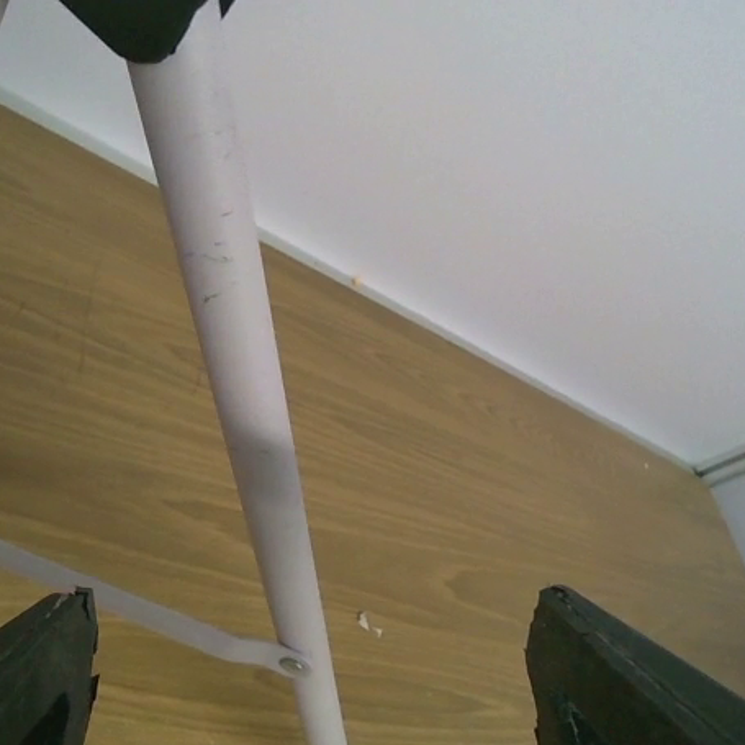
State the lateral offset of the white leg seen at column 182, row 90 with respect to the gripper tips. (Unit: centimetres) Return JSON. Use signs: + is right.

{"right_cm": -1.6}

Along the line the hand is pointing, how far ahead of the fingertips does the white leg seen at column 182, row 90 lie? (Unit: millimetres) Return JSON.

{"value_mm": 19}

